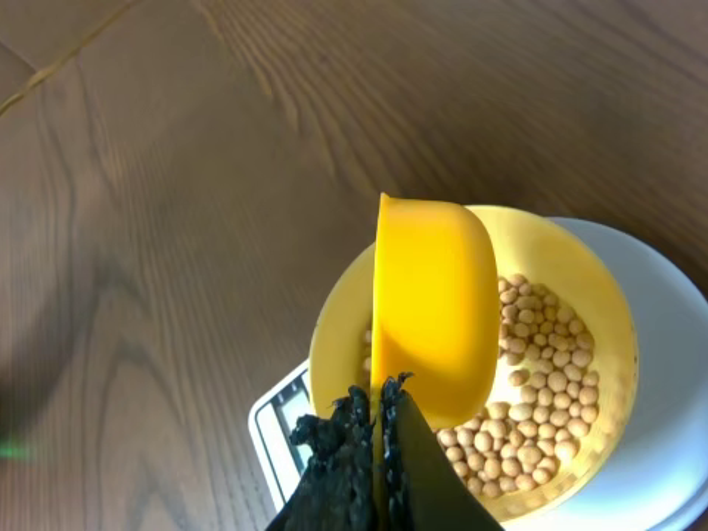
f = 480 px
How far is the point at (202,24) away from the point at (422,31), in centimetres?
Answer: 32.4 centimetres
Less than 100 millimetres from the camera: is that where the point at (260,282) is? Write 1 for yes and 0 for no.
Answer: 0
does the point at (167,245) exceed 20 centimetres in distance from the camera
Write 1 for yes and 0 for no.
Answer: 1
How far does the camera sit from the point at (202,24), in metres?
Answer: 0.587 metres
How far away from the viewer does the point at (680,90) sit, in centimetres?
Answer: 27.3 centimetres
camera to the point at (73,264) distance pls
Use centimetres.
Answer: 46.1 centimetres
